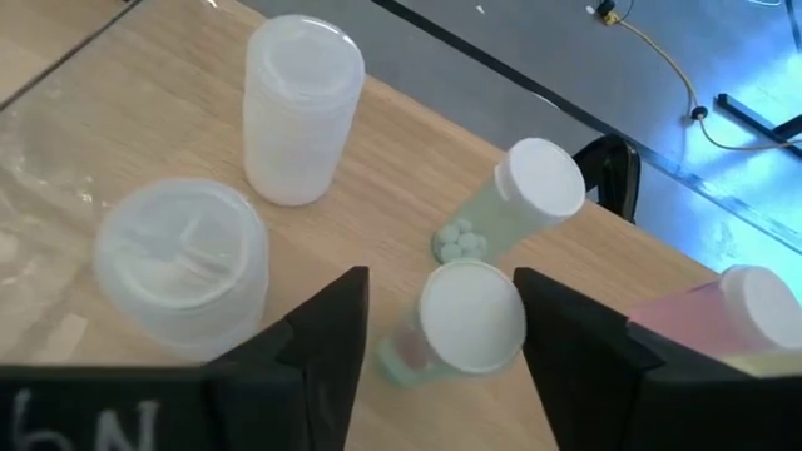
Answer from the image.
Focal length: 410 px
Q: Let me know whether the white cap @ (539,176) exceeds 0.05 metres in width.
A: Nope.
